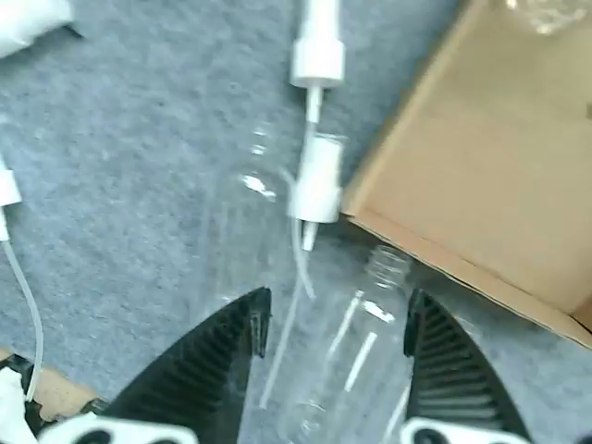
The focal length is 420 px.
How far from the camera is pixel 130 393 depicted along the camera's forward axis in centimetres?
8.2

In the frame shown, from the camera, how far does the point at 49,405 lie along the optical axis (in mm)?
248

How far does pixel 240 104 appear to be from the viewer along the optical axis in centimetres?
19.9

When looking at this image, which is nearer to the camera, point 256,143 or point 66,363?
point 256,143

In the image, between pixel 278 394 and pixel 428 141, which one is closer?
pixel 428 141

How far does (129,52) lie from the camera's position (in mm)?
195

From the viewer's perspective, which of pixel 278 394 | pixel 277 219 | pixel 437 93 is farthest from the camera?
pixel 278 394

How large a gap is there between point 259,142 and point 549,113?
135 millimetres

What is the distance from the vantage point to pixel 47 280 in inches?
8.99

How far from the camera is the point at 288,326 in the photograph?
228 mm

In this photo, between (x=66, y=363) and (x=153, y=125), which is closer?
(x=153, y=125)

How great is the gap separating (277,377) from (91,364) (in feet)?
0.353

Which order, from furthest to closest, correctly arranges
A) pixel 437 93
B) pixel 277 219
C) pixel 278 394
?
pixel 278 394 > pixel 277 219 > pixel 437 93

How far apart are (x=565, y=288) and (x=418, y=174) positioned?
0.096 metres

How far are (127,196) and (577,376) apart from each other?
258 mm

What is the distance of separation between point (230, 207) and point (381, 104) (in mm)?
90

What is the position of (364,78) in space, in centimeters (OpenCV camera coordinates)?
(2.7, -6.7, 19.3)

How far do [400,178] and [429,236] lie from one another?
0.033 m

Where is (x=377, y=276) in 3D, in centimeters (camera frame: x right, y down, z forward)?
(3.4, 2.5, 19.7)

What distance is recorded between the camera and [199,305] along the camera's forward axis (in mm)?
228

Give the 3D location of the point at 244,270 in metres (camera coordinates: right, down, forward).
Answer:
(-0.033, 0.025, 0.220)

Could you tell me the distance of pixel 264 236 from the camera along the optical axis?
0.706ft

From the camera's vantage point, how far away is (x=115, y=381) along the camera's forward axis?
0.243 meters
